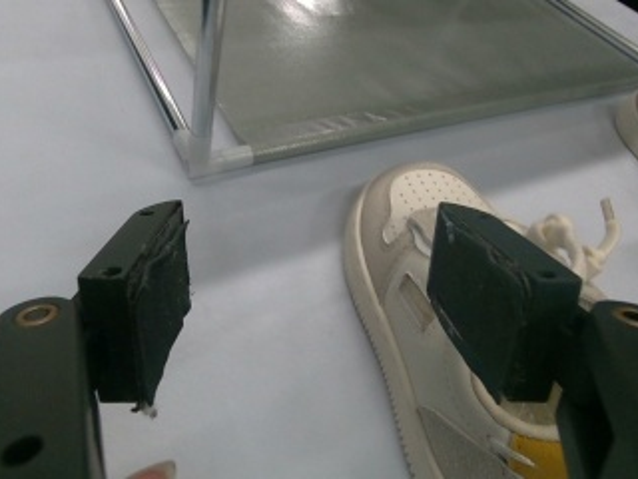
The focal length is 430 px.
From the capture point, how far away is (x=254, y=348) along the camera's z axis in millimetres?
176

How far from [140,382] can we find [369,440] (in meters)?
0.118

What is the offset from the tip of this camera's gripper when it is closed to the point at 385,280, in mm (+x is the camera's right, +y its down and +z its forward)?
(31, 21, 68)

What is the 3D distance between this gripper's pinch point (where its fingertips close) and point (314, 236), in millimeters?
112

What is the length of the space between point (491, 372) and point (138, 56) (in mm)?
274

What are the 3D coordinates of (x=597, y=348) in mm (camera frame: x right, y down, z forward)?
(42, 16, 68)

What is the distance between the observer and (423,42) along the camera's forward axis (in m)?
0.373

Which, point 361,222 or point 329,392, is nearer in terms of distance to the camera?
point 329,392

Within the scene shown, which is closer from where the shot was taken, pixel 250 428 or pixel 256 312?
pixel 250 428

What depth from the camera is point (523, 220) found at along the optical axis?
0.267 metres

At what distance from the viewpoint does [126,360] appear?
7.3 centimetres

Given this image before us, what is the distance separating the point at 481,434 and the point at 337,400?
0.063 metres

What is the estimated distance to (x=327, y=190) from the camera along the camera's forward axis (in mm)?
242

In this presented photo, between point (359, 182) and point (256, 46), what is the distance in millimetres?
138

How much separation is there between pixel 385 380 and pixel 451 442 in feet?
0.155

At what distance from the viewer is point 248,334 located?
0.587 ft

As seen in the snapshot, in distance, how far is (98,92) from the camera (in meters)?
0.242

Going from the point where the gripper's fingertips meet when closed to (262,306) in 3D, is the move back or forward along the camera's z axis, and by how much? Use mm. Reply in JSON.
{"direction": "forward", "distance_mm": 81}

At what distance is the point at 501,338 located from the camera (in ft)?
0.271

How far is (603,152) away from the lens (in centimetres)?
33.8

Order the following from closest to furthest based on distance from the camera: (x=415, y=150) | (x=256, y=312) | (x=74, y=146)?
(x=256, y=312)
(x=74, y=146)
(x=415, y=150)

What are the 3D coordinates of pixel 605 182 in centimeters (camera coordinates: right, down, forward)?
(19.7, -3.9, 31.5)

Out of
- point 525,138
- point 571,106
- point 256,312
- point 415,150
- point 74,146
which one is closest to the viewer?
point 256,312

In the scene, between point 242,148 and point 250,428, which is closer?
point 250,428

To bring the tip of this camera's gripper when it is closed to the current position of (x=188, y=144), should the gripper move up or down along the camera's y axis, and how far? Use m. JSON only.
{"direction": "up", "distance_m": 0.043}

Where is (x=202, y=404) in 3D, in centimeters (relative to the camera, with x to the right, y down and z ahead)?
(-4.4, 6.1, 15.8)
